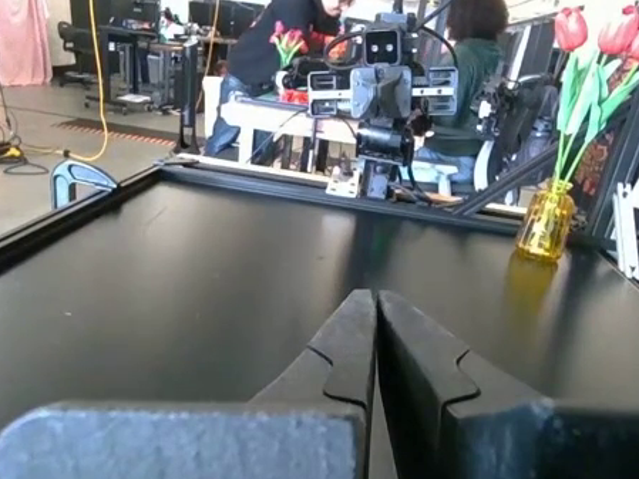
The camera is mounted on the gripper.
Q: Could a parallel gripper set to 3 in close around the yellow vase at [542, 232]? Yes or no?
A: yes
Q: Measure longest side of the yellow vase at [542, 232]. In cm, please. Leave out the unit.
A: 11.0
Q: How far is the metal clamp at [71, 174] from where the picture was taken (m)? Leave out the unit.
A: 0.630
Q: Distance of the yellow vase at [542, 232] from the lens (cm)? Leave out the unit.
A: 64.3
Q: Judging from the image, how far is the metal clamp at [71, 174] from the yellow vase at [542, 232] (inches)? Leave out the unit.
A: 25.9
